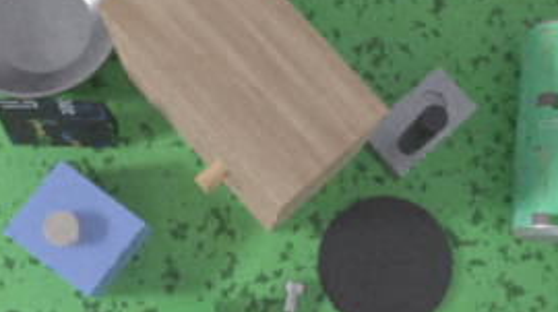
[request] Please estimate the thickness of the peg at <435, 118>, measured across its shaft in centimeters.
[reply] roughly 1.5 cm
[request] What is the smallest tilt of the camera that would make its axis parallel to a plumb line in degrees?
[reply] roughly 12°
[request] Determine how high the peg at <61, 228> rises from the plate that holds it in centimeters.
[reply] roughly 0.9 cm
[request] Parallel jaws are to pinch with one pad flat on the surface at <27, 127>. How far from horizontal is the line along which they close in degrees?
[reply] roughly 16°
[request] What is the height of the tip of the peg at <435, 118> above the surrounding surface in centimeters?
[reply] roughly 6.4 cm
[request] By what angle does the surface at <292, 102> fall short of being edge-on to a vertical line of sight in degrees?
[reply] roughly 90°
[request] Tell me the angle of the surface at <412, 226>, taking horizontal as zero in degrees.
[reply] roughly 0°
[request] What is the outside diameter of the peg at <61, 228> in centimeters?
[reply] roughly 2.0 cm
